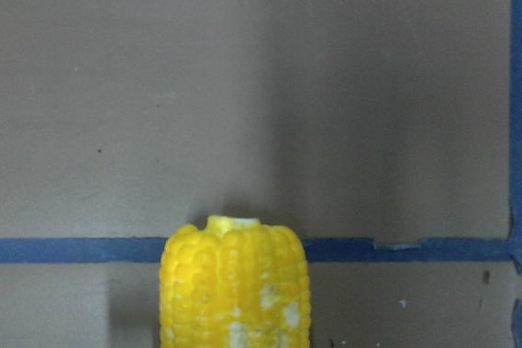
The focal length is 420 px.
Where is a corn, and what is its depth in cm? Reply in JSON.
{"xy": [235, 288], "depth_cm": 13.0}
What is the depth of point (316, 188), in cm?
16.8
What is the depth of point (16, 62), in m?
0.16
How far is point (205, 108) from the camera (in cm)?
16.6
